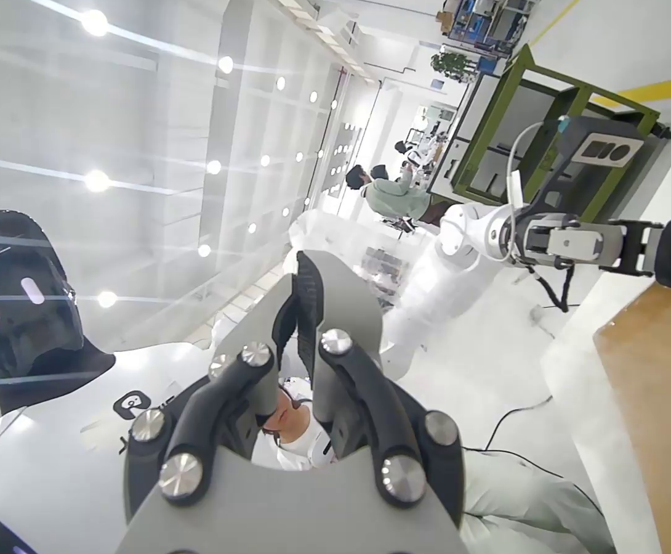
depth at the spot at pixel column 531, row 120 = 63.0 inches
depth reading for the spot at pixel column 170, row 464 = 2.1 inches
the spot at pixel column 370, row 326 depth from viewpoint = 3.8 inches
